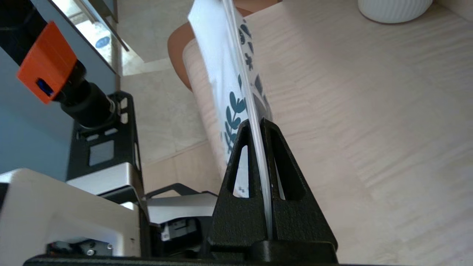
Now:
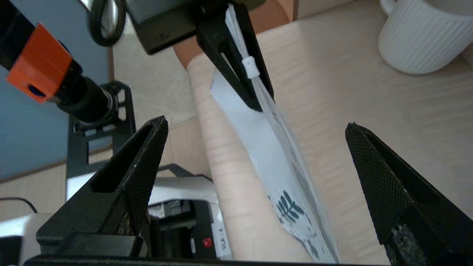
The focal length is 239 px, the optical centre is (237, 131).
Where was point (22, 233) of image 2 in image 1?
[8, 183]
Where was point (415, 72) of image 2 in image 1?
[398, 19]
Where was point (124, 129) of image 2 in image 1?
[125, 131]
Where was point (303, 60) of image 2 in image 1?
[291, 28]
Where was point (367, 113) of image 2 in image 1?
[357, 61]
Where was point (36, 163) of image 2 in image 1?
hidden
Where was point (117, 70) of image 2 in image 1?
hidden
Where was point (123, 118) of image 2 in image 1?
[125, 122]
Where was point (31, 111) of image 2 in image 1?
[40, 138]
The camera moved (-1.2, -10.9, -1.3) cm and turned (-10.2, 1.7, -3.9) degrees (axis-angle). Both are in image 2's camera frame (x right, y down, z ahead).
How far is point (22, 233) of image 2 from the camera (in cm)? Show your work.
Same point in image 1: (8, 183)
Lens distortion: small
With the camera's turn undone = (8, 183) rotated by (10.2, -1.7, 3.9) degrees = (-4, 125)
Disparity in y = 125 − 233 = -108 px
Pixels from centre = 125 − 131 = -6 px
Depth = (focal length × move down − pixels from centre × move ahead) ÷ disparity = (239 × (-10.9) − (-6) × (-1.3)) ÷ (-108) = (-2605.1 − 7.8) ÷ (-108) = -2612.9 ÷ (-108) = 24.2 cm
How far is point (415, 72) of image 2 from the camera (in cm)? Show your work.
Same point in image 1: (398, 19)
Lens distortion: small
With the camera's turn undone = (398, 19) rotated by (10.2, -1.7, 3.9) degrees = (413, -23)
Disparity in y = -23 − 72 = -95 px
Pixels from centre = -23 − 131 = -154 px
Depth = (focal length × move down − pixels from centre × move ahead) ÷ disparity = (239 × (-10.9) − (-154) × (-1.3)) ÷ (-95) = (-2605.1 − 200.2) ÷ (-95) = -2805.3 ÷ (-95) = 29.5 cm
